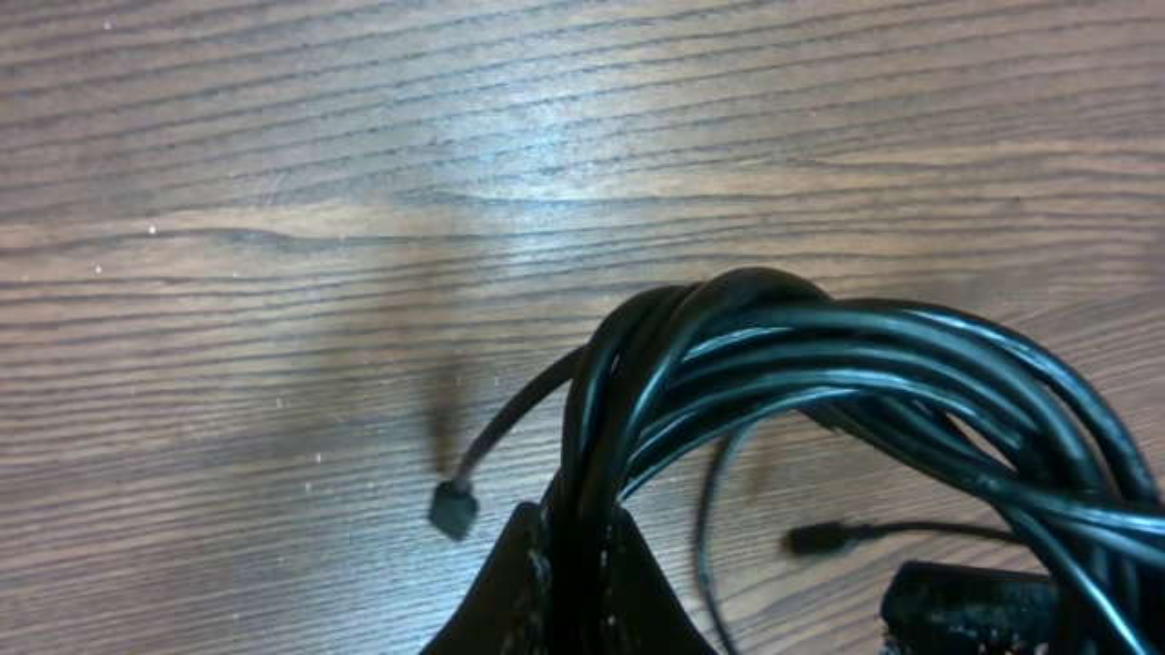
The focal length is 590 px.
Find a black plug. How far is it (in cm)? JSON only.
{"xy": [455, 503], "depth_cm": 21.3}
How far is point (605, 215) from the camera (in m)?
0.21
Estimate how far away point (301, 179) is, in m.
0.19
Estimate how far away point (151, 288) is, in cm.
18.2
